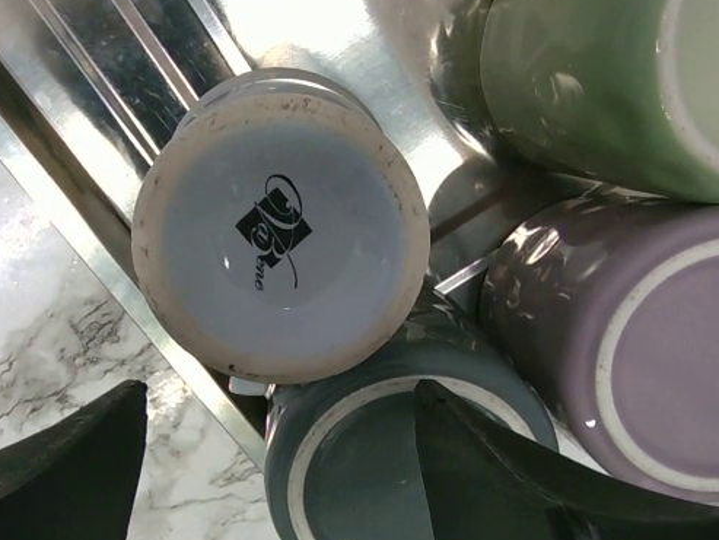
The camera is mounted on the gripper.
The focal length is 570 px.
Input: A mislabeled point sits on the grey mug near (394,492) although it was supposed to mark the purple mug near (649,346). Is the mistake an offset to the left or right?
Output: left
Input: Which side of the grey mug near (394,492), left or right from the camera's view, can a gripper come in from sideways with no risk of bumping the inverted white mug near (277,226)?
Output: right
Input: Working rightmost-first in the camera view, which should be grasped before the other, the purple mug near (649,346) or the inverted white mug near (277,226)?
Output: the purple mug
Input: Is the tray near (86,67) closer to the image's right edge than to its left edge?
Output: no
